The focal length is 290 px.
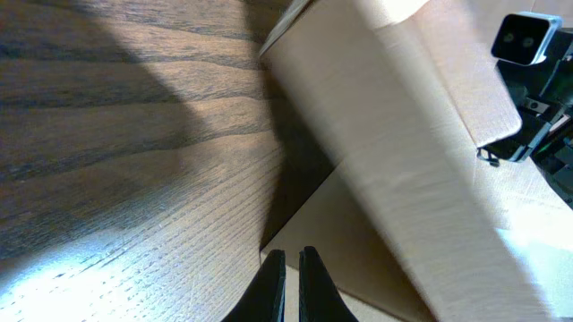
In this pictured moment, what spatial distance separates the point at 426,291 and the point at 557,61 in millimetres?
300

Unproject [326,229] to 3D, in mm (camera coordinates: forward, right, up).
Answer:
(173, 22, -41)

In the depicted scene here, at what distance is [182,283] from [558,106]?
1.196ft

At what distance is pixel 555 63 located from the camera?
279mm

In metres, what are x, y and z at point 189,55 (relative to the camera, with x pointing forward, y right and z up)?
(0.091, -0.031, 0.033)

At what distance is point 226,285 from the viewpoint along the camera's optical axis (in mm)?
147

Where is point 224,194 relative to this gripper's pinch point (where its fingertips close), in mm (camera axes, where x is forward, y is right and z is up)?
(31, -27, 19)

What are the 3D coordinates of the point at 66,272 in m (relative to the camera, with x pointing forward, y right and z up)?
(0.075, -0.058, -0.029)

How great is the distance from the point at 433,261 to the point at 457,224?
18mm

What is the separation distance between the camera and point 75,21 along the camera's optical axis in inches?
2.48

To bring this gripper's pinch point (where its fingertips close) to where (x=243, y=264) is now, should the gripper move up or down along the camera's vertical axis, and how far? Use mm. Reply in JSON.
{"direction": "down", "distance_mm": 22}

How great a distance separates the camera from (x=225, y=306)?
0.151 m

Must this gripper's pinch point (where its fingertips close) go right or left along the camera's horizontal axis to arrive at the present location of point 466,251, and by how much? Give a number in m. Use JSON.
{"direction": "right", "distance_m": 0.064}

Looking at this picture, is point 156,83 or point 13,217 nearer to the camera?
point 13,217

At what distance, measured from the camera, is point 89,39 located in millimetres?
66

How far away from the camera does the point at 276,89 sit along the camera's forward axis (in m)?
0.141

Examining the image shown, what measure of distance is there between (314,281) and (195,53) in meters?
0.077

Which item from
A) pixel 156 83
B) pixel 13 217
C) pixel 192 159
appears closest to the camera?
pixel 13 217

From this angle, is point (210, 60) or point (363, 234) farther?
point (363, 234)

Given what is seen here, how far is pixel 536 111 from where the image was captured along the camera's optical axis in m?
0.287

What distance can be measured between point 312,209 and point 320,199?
1.4 cm

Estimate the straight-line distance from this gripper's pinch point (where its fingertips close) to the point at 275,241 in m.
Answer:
0.080

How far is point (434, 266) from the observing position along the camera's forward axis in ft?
0.360

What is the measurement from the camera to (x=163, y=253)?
103 mm

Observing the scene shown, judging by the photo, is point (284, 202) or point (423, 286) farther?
point (284, 202)

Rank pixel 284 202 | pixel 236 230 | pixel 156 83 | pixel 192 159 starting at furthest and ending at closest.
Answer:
pixel 284 202 → pixel 236 230 → pixel 192 159 → pixel 156 83

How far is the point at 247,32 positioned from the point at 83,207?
82 millimetres
